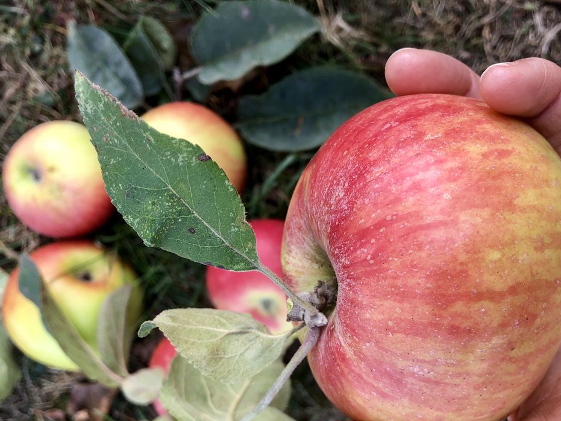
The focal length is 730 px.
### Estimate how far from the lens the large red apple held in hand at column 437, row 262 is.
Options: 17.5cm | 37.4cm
17.5cm

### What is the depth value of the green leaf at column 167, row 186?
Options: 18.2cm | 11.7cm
18.2cm

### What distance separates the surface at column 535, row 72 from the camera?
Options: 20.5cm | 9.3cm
20.5cm

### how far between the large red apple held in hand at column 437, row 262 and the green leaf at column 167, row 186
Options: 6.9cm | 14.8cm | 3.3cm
6.9cm

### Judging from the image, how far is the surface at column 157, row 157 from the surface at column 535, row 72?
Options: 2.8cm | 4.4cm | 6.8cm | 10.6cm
10.6cm

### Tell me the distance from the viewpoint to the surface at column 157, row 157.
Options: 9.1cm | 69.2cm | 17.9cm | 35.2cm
17.9cm

